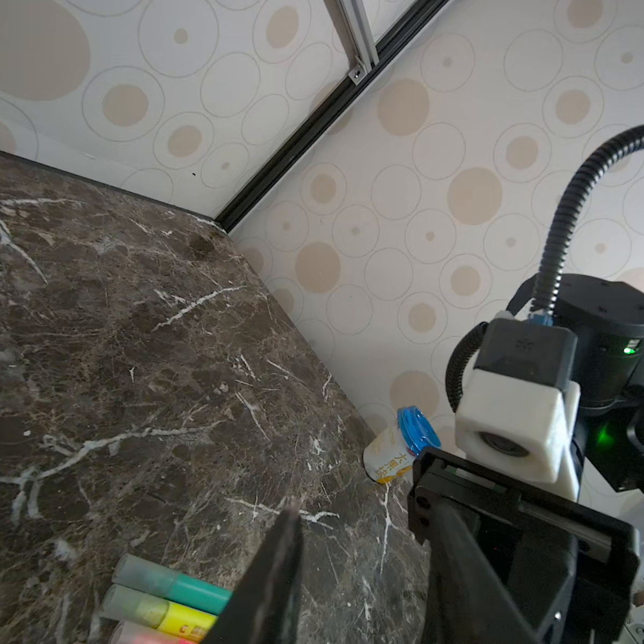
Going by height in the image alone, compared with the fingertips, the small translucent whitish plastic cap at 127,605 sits lower.
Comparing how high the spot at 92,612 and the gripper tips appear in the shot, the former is lower.
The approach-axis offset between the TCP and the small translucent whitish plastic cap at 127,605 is 59 mm.
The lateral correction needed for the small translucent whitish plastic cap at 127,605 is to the left.
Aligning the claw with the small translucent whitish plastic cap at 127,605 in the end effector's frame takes 143 mm to the left and 153 mm down.
